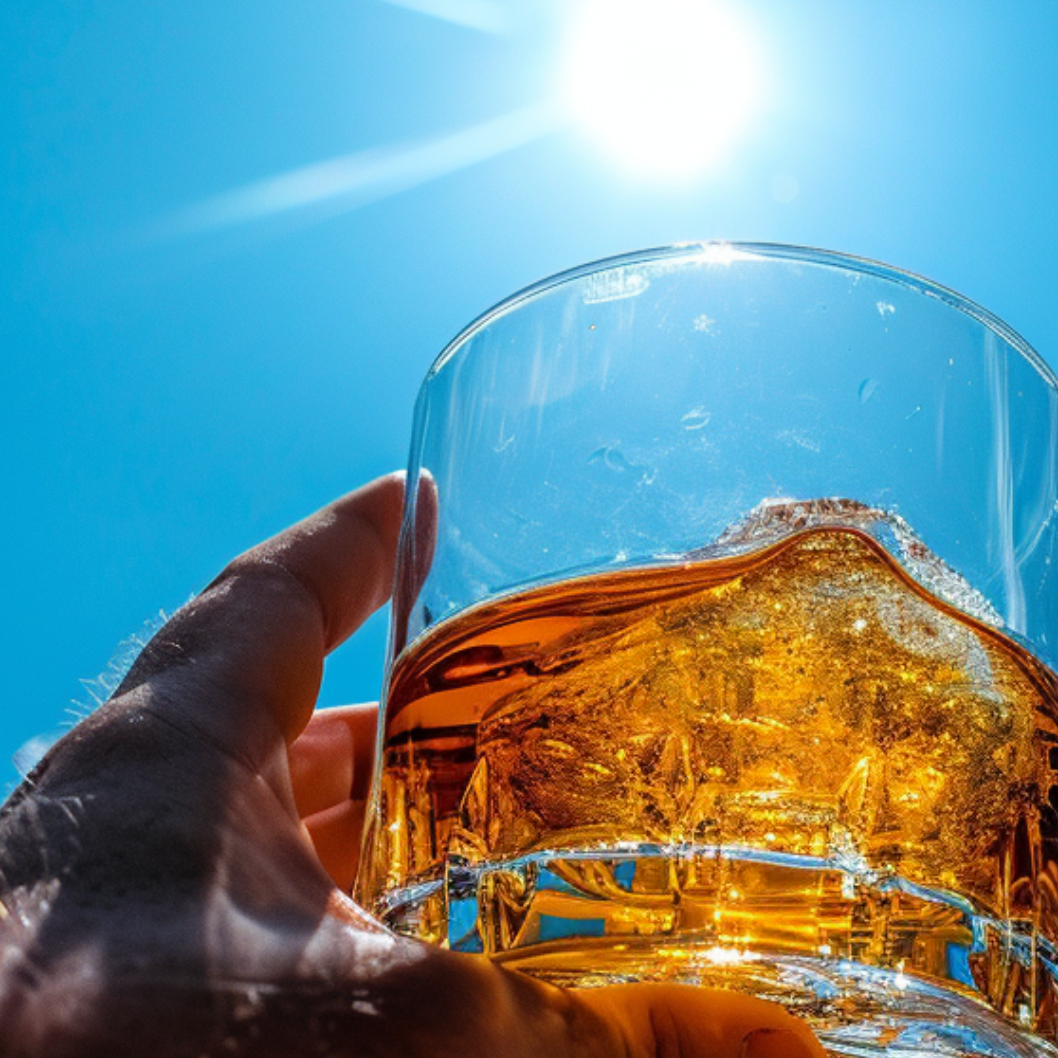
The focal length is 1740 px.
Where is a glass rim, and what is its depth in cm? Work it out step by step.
Location: (785, 256)
Edge pixels: (438, 349), (1051, 366)
Size in pixels = sqrt((1051 - 438)^2 + (366 - 349)^2) = 613 px
True size ≈ 7.7 cm
Depth = focal length * true size / size in pixels = 1740 * 7.7 / 613 = 21.9 cm
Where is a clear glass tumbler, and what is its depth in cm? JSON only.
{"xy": [761, 683], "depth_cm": 19.8}
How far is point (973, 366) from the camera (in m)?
0.221
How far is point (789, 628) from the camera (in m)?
0.201
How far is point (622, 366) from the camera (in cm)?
21.0
